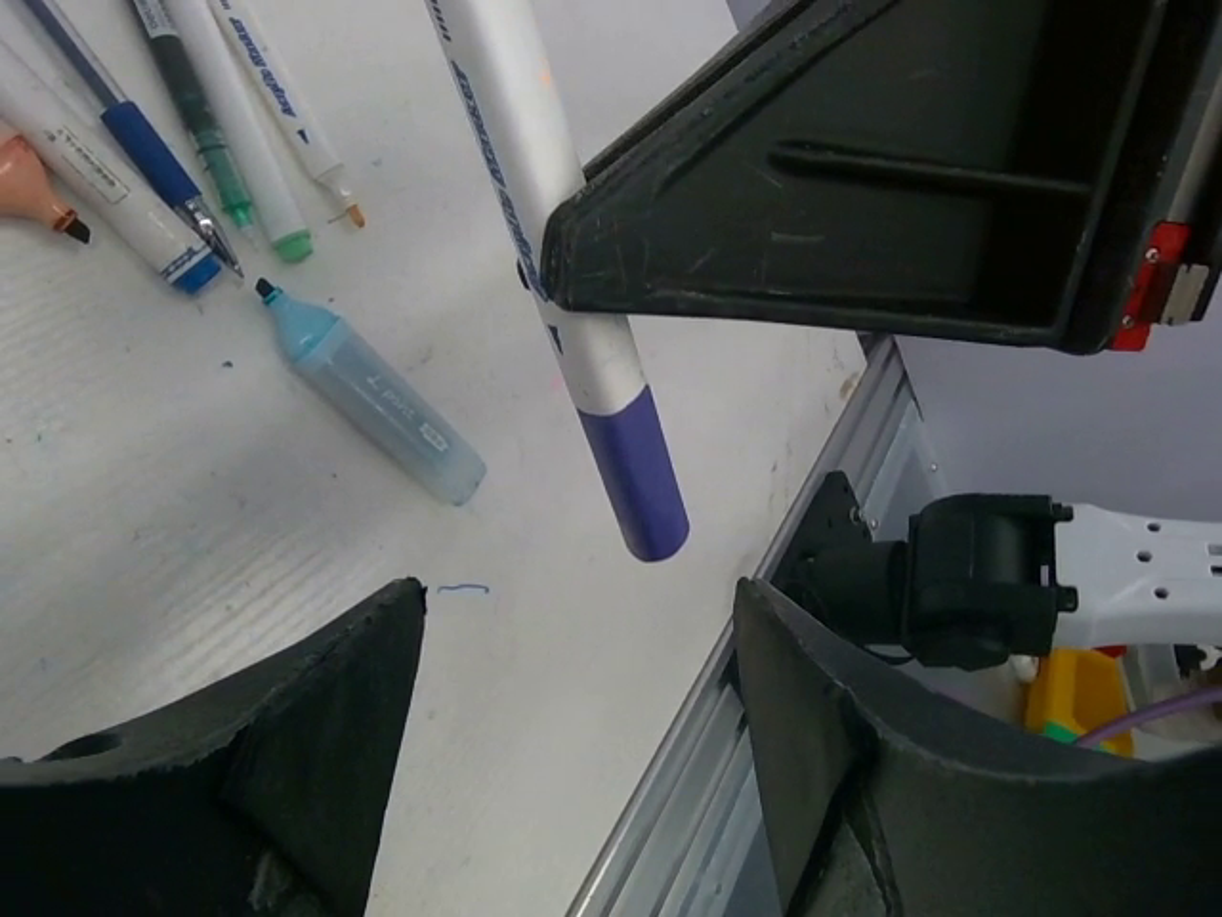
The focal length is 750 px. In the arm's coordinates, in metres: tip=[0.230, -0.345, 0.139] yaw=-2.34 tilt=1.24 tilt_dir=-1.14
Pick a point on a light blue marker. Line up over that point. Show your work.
Light blue marker: pixel (373, 392)
Going straight down, the gripper lands at: (288, 608)
Gap right in the picture ≈ 0.015 m
Gap up in the picture ≈ 0.073 m
Picture right, in the arm's axes = (cos(yaw), sin(yaw)) = (cos(-2.34), sin(-2.34)) = (-0.696, -0.718)
Picture up, in the arm's axes = (-sin(yaw), cos(yaw)) = (0.718, -0.696)
Move = gap right × picture right + gap up × picture up = 0.015 × (-0.696, -0.718) + 0.073 × (0.718, -0.696) = (0.042, -0.062) m
Goal = tip + move = (0.230, -0.345) + (0.042, -0.062) = (0.272, -0.407) m
Length of the move = √(0.042² + (-0.062)²) = 0.075 m
Already lined up (within 0.02 m)? 0.075 ≥ 0.02, so no
